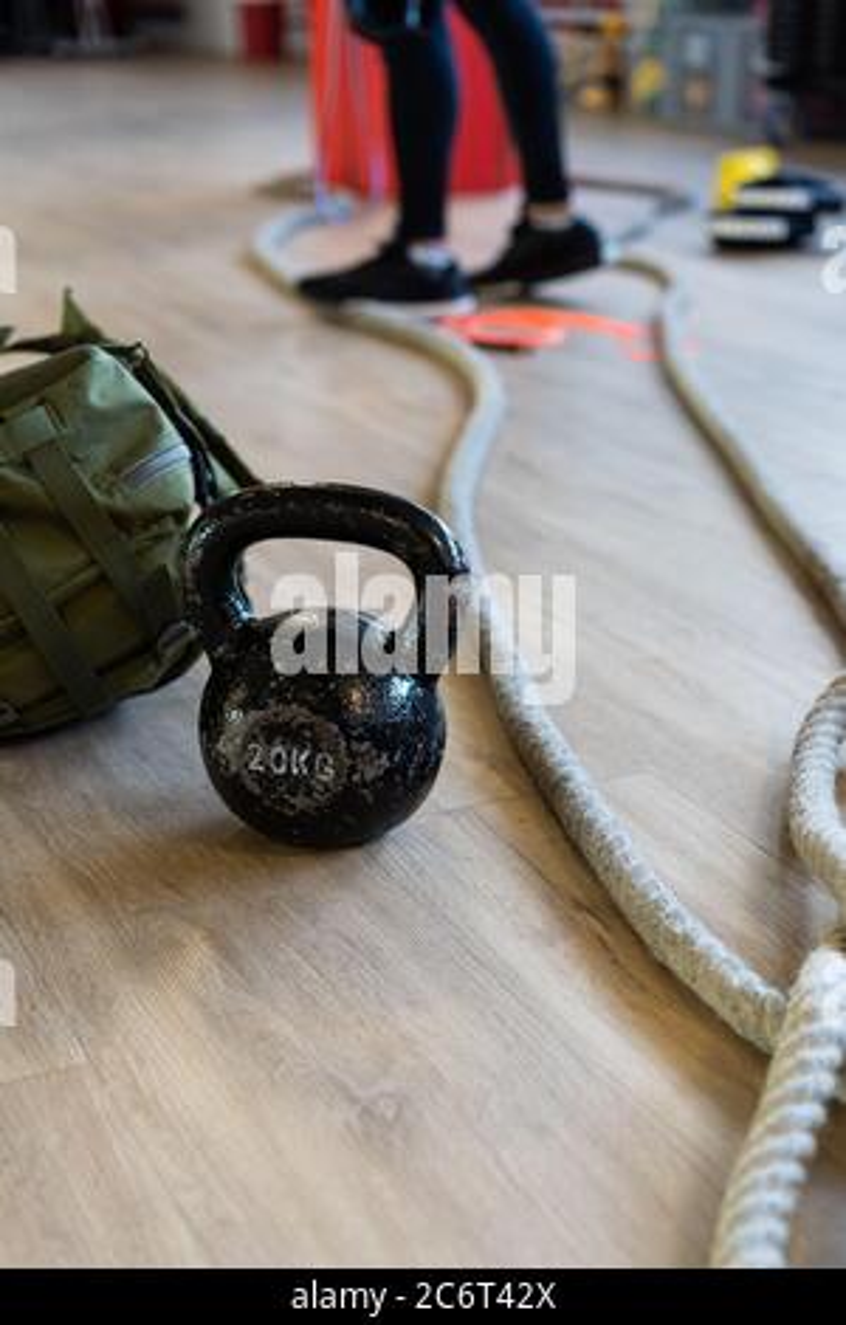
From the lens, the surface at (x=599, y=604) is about 2.41 m away.
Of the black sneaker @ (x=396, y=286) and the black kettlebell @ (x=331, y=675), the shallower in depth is the black kettlebell.
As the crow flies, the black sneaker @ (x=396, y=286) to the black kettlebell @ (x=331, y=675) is 1.71 m.
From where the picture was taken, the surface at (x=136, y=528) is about 2.10 m away.
